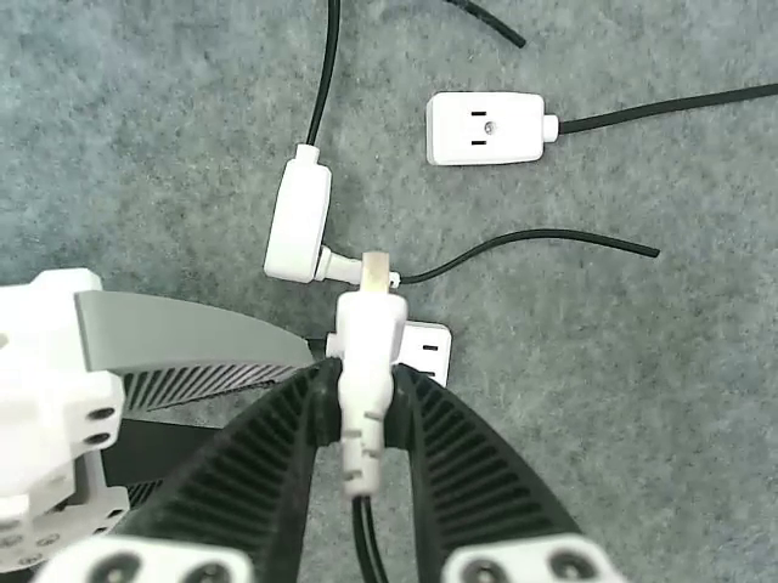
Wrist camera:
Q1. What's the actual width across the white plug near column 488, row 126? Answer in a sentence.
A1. It measures about 2.9 cm.

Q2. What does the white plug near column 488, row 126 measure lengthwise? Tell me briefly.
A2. About 5.9 cm, I think.

